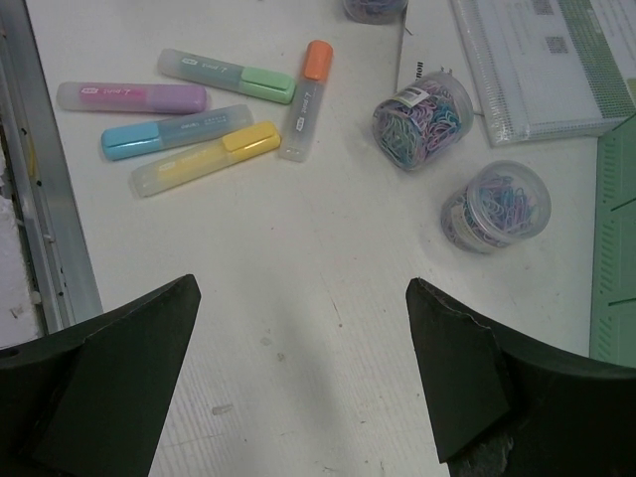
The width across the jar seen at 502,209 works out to 5.2 centimetres.
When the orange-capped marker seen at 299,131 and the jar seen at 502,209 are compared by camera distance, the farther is the orange-capped marker.
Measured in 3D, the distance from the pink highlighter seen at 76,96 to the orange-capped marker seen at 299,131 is 18.2 centimetres.
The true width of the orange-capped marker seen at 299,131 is 2.3 centimetres.
